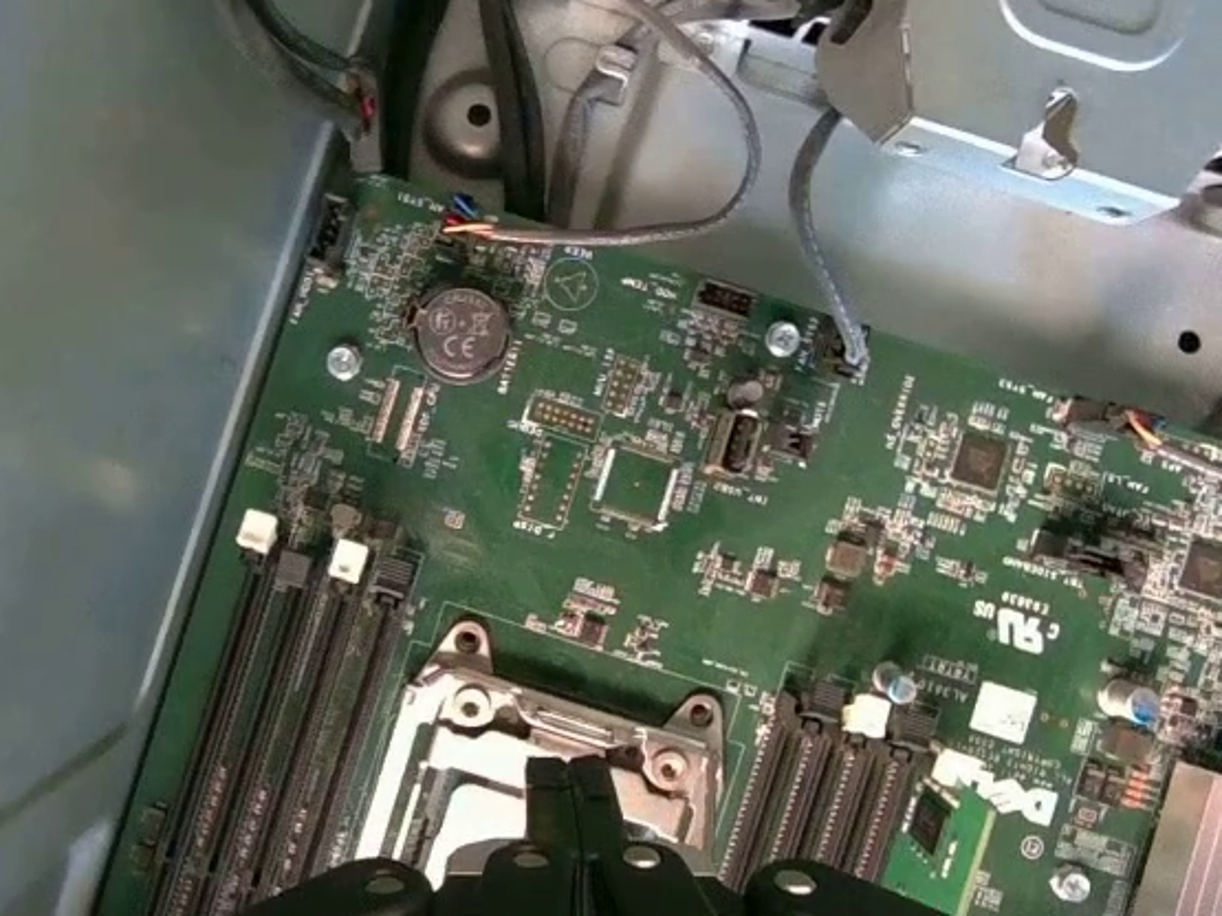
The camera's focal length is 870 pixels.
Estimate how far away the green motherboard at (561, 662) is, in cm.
20.2
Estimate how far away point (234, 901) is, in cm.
19.9
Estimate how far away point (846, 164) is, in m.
0.218
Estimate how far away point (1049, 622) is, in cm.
20.1
